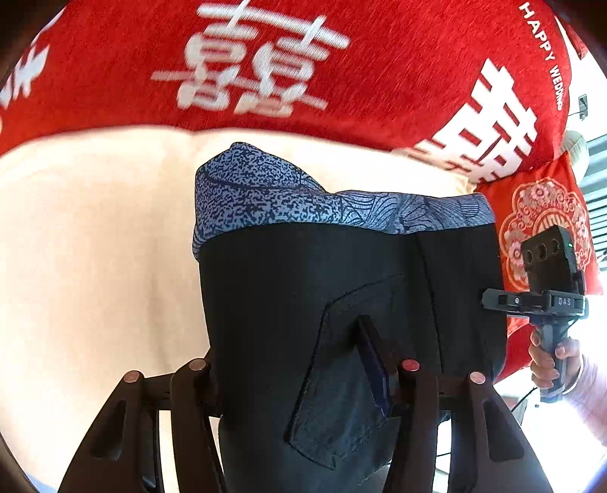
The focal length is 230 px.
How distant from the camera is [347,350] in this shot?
0.115 meters

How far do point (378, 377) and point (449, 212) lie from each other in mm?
155

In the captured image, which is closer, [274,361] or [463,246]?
[274,361]

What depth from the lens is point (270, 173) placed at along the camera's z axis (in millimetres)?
121

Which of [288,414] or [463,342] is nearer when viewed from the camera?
[288,414]

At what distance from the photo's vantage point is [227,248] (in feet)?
0.358

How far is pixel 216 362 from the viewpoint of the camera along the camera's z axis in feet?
0.317

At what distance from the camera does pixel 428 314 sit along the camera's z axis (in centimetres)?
15.0

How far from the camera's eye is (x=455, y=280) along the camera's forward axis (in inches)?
6.47

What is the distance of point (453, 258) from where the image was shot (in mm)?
167

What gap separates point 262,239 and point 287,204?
0.022 meters

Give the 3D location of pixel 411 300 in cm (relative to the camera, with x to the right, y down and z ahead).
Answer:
(7.6, 3.2, 15.0)

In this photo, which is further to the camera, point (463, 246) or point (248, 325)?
point (463, 246)

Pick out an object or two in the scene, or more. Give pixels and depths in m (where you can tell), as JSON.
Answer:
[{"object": "cream sheet", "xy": [95, 247]}, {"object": "red pillow", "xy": [543, 212]}, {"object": "black pants", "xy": [342, 303], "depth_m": 0.120}, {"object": "red blanket", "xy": [360, 76]}]

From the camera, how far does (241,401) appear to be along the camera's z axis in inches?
3.50

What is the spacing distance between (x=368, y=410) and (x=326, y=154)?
0.288 meters

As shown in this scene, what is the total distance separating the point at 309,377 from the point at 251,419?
0.036 meters

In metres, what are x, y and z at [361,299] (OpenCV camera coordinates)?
(0.032, 0.025, 0.127)
